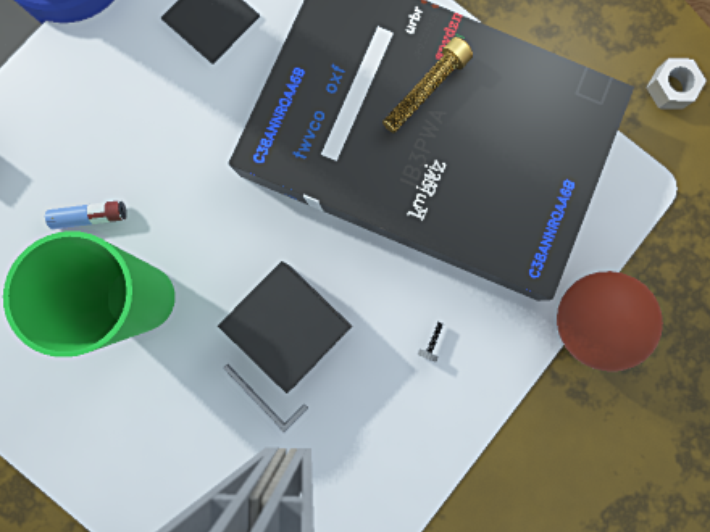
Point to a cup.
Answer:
[83, 295]

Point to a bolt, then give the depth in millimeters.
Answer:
(431, 344), 391 millimeters

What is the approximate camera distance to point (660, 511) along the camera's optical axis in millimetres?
384

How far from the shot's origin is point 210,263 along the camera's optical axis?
41.2cm

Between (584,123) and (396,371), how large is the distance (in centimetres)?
21.8

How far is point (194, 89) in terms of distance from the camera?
1.391 ft

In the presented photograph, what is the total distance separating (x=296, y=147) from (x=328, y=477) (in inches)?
9.02

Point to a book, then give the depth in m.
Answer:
(457, 155), 0.375 m

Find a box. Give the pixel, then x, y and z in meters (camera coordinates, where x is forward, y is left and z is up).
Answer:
(284,326), at (0.372, 0.045, -0.039)

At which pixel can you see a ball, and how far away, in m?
(609, 321), 0.333 m

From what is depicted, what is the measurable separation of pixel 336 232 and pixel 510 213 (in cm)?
12.5

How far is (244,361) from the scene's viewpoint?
40.5 cm

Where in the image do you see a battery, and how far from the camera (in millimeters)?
[86, 215], 405 millimeters

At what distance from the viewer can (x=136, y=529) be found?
1.310 ft

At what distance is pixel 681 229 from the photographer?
1.312 ft

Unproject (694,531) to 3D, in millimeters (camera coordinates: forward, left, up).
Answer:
(382, -241, -189)

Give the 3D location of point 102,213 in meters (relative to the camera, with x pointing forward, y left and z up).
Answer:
(0.405, 0.174, 0.037)

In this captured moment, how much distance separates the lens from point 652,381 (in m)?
0.392

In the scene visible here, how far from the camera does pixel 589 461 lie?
0.389 m
